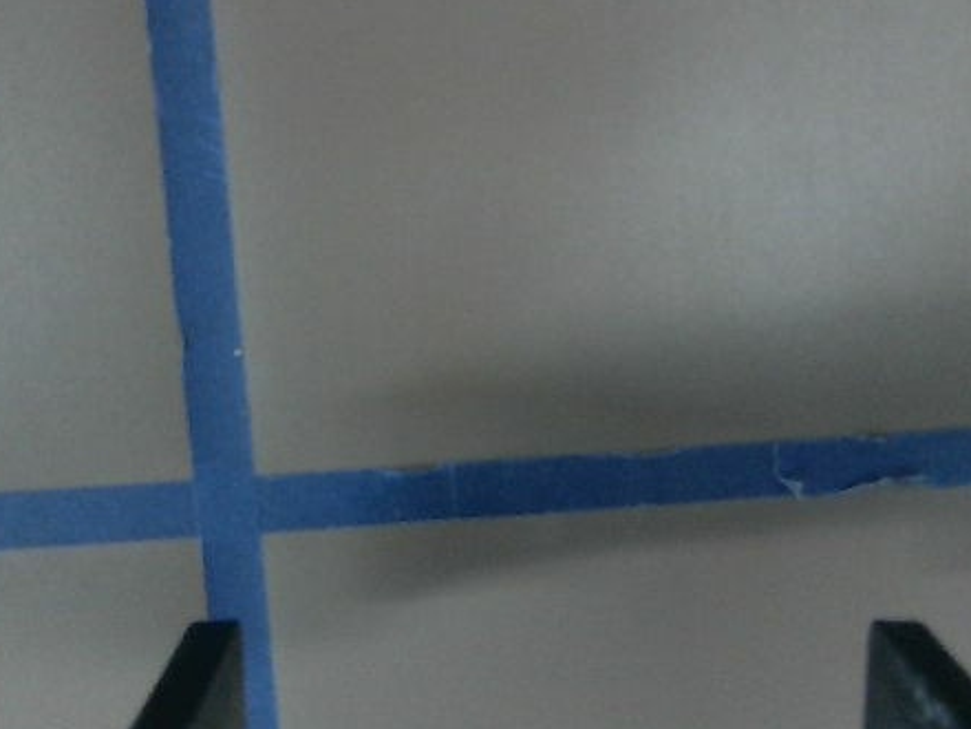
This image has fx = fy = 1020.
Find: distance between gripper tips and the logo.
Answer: I'd need a view that shows the logo, and this one doesn't.
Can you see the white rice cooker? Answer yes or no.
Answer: No
